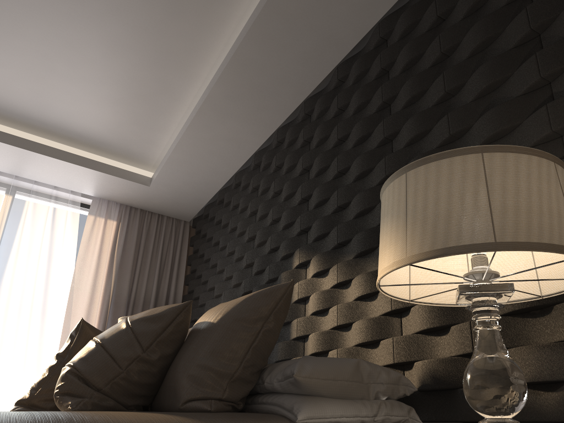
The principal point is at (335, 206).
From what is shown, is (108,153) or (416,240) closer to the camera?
(416,240)

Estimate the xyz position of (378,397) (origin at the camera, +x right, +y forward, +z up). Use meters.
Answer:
(0.15, 1.65, -0.65)

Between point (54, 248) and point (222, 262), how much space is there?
1.55m

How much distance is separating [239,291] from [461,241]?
9.23ft

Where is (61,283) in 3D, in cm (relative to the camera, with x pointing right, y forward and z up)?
(-235, 415, -66)

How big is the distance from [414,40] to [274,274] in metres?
1.58

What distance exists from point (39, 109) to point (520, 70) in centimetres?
340

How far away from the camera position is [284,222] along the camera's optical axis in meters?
2.98

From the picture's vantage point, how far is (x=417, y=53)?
216 cm

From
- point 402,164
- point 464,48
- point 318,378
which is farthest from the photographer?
point 402,164

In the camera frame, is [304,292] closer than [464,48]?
No

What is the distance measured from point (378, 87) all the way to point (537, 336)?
147cm

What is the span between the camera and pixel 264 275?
316 centimetres

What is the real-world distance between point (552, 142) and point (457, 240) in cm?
79

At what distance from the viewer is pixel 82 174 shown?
4115 mm

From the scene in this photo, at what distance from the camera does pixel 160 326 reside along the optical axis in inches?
70.3

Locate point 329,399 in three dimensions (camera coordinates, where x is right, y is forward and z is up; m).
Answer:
(-0.02, 1.52, -0.60)

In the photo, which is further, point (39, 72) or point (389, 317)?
point (39, 72)

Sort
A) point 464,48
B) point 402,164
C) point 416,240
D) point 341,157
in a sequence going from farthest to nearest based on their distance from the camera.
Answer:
point 341,157
point 402,164
point 464,48
point 416,240

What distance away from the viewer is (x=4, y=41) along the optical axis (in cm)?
291

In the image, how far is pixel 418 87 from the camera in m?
2.09

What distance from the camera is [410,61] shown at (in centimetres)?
220

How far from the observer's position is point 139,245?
4.71 metres
